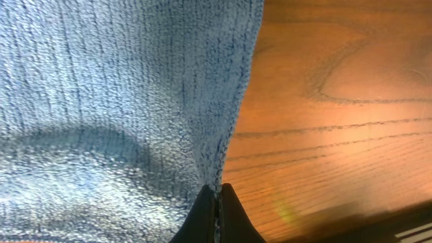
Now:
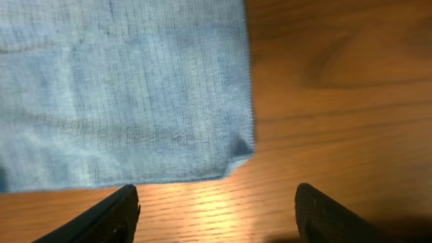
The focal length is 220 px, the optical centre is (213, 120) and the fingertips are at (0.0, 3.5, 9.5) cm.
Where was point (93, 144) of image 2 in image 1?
out of view
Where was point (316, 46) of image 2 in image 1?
[331, 46]
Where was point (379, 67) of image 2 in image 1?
[377, 83]
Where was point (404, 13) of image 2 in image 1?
[416, 27]
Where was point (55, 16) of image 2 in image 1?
out of view
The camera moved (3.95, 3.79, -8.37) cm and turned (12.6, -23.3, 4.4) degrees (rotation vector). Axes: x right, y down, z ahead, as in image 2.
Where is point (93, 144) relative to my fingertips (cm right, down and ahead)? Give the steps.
Match in image 1: out of view, so can't triangulate
Estimated depth: about 23.6 cm
Right of the camera: about -13.1 cm
Down from the camera: about 2.6 cm
Offset = (right, down, depth) - fingertips = (-13.1, 2.6, 23.6) - (0.0, 3.5, 9.5) = (-13.1, -0.9, 14.1) cm
Between the fingers? no
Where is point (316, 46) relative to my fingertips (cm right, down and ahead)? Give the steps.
Match in image 1: (331, 46)
Lens distortion: small
With the camera's turn undone = (331, 46) rotated by (-12.6, 23.3, -4.4) degrees = (466, 64)
Shift in x = 466 - 316 = 150 px
Pixels from centre = 466 - 213 = 253 px
Depth = (focal length * move right - pixels from centre * move ahead) / shift = (220 * 3.95 - 253 * (-8.37)) / 150 = (869 - (-2117.61)) / 150 = 2986.61 / 150 = 19.9 cm
Right of the camera = (x - centre x) * depth / focal length = (316 - 213) * 19.9 / 220 = 9.3 cm
Down from the camera = (y - centre y) * depth / focal length = (46 - 120) * 19.9 / 220 = -6.7 cm
Offset = (right, down, depth) - fingertips = (9.3, -6.7, 19.9) - (0.0, 3.5, 9.5) = (9.3, -10.2, 10.4) cm
Between the fingers? no
